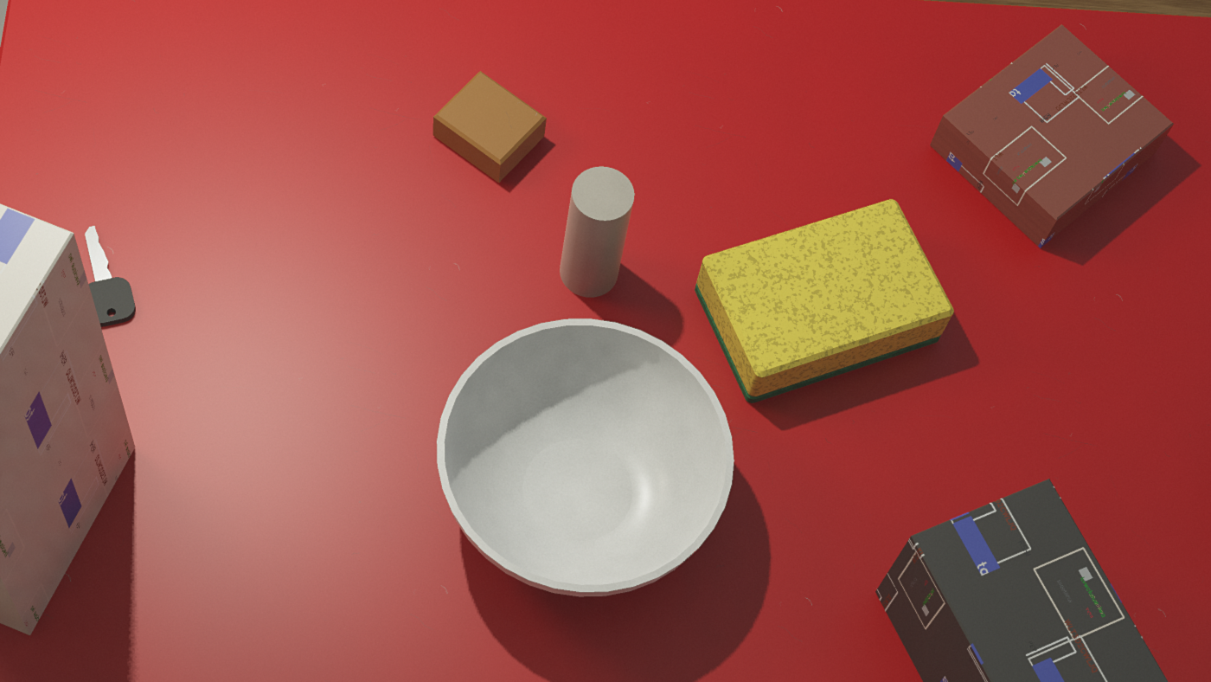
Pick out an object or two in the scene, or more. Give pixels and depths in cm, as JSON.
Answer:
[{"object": "bowl", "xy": [585, 457], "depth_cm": 85.1}, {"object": "block", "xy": [489, 126], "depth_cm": 90.6}]

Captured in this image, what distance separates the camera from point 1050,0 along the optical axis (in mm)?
1373

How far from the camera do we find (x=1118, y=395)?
89.5 cm

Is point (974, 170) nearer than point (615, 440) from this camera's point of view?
No

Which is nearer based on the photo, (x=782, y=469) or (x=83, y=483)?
(x=83, y=483)

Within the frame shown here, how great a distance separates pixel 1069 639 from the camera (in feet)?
2.516

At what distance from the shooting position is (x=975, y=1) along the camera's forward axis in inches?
54.10

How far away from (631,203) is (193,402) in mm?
208

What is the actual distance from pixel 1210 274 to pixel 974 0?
1.610 feet

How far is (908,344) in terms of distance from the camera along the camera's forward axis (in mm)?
884

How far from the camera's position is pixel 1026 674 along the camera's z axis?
0.758m

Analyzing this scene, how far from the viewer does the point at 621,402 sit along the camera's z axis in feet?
2.806

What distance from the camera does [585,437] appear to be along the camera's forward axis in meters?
0.855

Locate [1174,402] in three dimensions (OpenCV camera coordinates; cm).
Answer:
(25.9, 2.8, 89.6)

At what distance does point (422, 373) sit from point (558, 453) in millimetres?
71

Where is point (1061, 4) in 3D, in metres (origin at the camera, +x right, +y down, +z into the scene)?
(0.320, -0.235, 1.378)

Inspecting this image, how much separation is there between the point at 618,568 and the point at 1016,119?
0.293 m

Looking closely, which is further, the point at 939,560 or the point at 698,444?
the point at 698,444
